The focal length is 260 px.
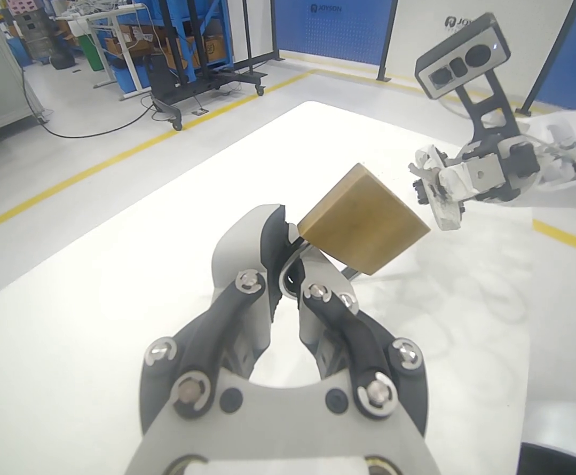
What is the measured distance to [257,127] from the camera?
2061 millimetres

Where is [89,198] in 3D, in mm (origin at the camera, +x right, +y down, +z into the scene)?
(-1220, -239, 1518)

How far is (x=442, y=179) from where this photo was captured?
0.152 meters

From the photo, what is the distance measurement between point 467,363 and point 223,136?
2.068 metres

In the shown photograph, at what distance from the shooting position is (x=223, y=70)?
8.234 ft

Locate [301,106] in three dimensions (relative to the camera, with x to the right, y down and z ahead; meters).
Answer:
(0.040, -0.376, 0.712)

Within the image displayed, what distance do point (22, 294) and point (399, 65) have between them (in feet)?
11.161

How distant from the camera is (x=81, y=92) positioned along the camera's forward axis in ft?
9.274

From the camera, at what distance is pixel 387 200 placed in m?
0.102

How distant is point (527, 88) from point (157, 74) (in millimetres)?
3290

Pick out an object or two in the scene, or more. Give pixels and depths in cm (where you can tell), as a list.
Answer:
- square brass padlock (365,227): 10.8 cm
- steel shackle (349,272)

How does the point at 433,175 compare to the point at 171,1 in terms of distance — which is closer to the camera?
the point at 433,175

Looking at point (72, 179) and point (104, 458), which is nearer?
point (104, 458)

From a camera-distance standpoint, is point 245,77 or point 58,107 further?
point 58,107

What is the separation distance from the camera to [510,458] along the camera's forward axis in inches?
8.93

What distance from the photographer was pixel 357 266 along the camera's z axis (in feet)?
0.389

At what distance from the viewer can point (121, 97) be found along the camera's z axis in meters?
2.651

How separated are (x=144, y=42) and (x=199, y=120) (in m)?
1.161
